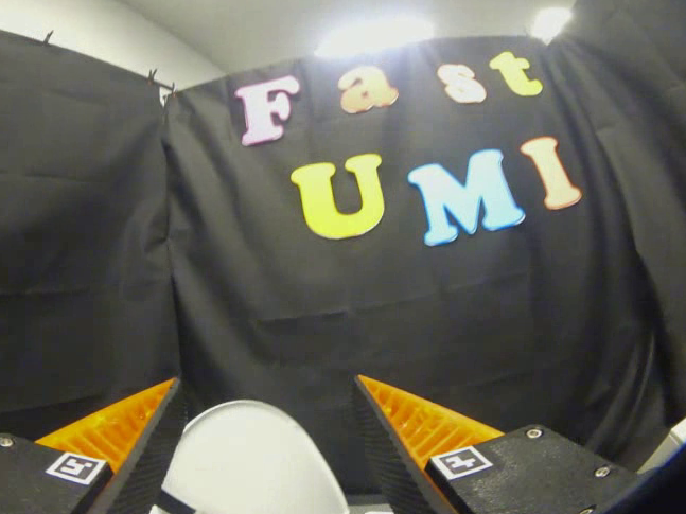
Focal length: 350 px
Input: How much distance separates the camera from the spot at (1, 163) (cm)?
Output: approximately 56.4 cm
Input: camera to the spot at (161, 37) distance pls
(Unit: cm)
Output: approximately 162.3 cm
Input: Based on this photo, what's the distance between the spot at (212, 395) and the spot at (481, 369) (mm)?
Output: approximately 951 mm
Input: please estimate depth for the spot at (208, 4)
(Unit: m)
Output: approximately 1.608 m
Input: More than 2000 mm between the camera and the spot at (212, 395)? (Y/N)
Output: N
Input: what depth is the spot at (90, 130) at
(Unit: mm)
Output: approximately 871 mm
